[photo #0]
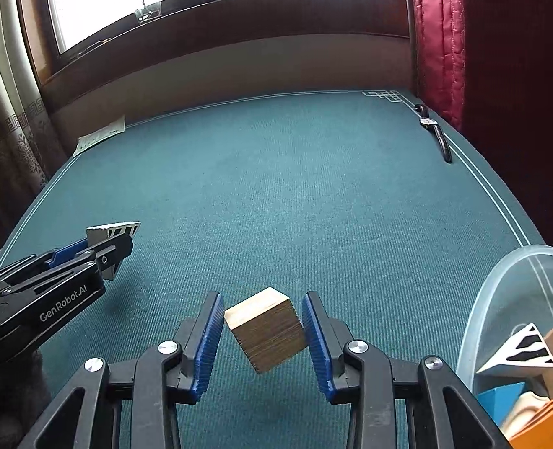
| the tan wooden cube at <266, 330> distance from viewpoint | 10.4 cm |
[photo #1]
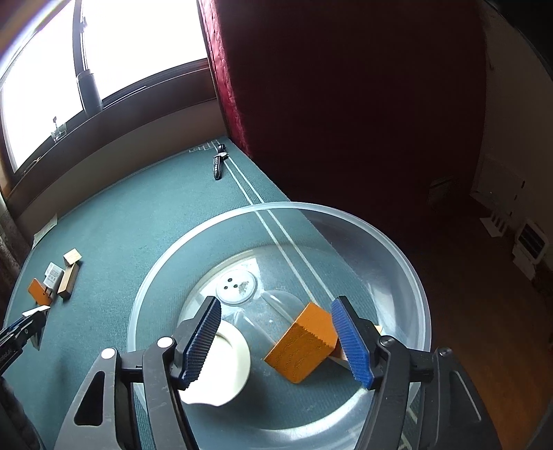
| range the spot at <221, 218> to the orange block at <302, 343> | 14.0 cm |
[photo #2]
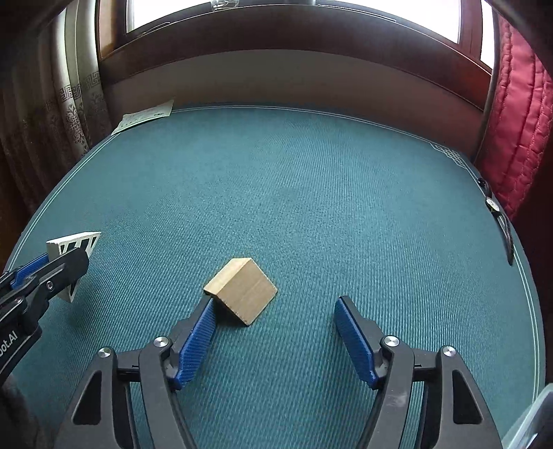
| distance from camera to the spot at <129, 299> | 11.9 cm |
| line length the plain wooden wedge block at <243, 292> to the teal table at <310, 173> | 14.2 cm |
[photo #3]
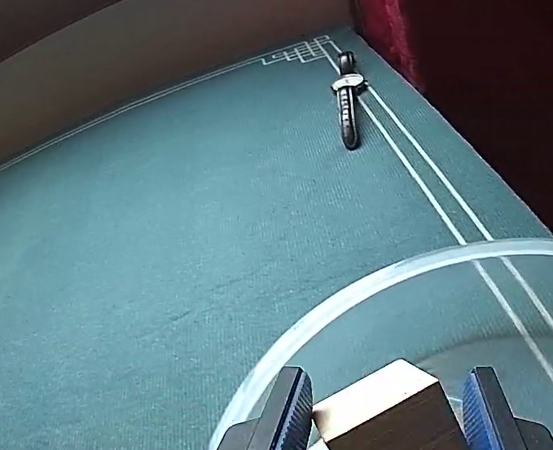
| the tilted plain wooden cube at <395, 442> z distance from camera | 10.2 cm |
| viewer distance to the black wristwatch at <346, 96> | 39.1 cm |
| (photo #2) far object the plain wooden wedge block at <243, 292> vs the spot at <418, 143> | the spot at <418, 143> |
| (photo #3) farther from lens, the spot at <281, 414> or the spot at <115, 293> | the spot at <115, 293> |
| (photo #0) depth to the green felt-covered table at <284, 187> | 25.7 cm |
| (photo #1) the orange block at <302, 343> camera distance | 11.9 cm |
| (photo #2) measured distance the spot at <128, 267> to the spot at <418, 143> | 43.3 cm |
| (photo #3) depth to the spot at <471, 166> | 30.1 cm |
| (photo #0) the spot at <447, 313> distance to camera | 14.3 cm |
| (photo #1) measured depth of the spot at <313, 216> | 20.6 cm |
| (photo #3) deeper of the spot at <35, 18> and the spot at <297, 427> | the spot at <35, 18> |
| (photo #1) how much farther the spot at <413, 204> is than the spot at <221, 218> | 56.0 cm |
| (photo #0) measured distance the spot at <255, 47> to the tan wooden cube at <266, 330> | 55.2 cm |
